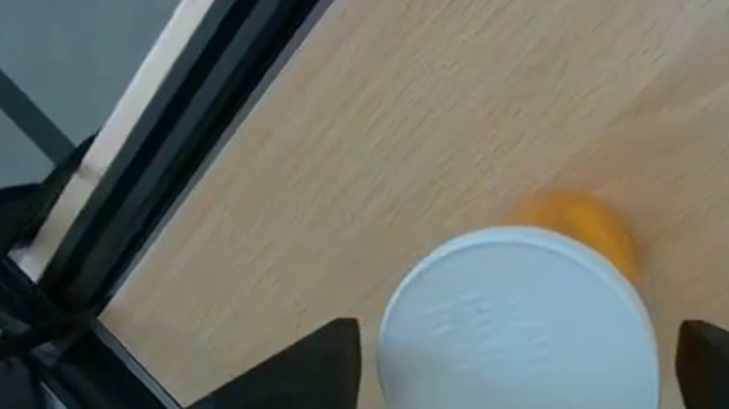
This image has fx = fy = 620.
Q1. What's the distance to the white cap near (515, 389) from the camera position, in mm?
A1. About 89 millimeters.

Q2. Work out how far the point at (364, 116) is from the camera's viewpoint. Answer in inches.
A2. About 6.4 inches.

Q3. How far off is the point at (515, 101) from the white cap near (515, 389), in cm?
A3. About 7.9 centimeters.

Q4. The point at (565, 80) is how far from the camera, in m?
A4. About 0.141 meters.

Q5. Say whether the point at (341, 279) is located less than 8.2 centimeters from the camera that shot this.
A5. No.

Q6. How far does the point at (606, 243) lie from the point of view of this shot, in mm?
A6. About 125 millimeters.

